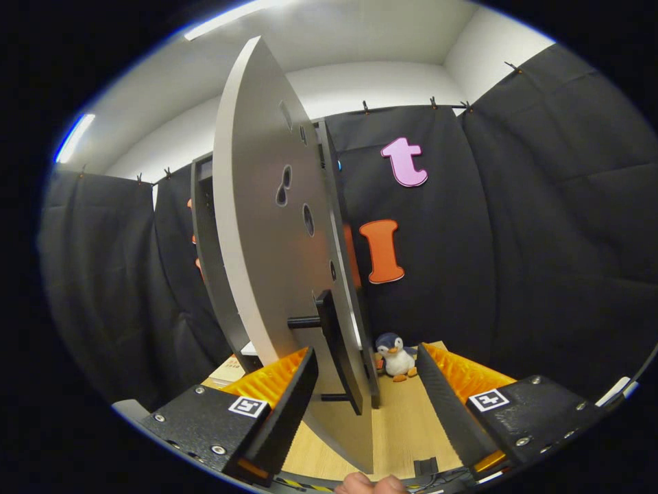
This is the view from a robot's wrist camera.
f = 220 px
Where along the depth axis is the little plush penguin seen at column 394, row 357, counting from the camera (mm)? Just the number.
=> 717
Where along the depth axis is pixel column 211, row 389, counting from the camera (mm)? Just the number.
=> 74
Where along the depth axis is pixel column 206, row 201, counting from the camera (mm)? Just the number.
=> 557
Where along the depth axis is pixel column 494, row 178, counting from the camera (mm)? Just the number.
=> 786
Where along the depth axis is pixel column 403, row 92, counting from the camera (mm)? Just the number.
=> 999
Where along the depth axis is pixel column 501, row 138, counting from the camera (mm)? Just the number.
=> 673
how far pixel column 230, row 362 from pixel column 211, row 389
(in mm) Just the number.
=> 909
